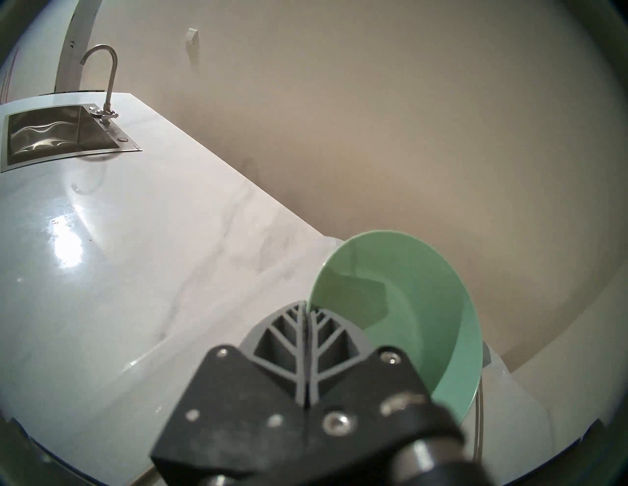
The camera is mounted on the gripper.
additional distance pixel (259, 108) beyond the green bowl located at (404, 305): 87.8cm
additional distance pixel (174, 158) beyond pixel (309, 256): 10.0cm
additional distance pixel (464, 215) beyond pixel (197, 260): 33.9cm
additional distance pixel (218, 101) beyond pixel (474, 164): 38.9cm
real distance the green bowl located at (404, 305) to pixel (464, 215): 81.9cm
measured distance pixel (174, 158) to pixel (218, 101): 57.4cm
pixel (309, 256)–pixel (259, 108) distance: 79.2cm
